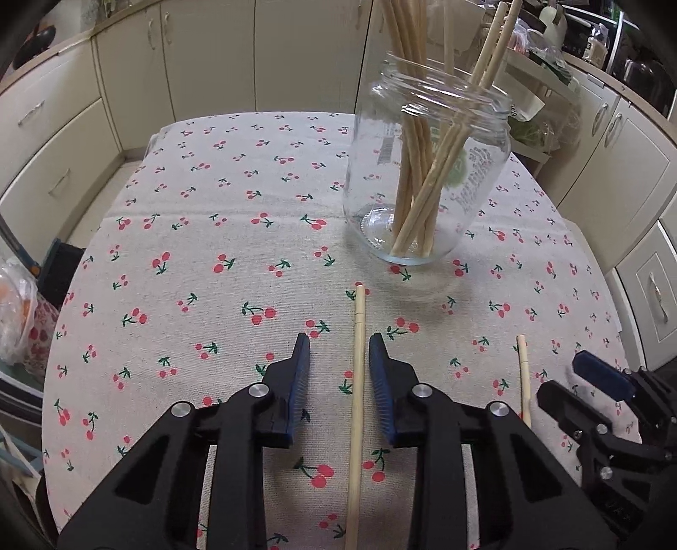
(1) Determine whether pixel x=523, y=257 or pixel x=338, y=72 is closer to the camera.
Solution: Pixel x=523, y=257
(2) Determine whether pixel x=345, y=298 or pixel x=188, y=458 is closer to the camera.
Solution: Pixel x=188, y=458
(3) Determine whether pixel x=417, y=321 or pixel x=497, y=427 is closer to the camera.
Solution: Pixel x=497, y=427
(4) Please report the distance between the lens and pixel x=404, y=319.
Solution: 146 millimeters
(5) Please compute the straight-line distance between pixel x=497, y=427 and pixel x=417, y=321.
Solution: 92 millimeters
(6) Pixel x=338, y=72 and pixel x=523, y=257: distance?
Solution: 864 millimeters
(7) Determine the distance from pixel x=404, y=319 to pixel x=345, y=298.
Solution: 37 millimeters
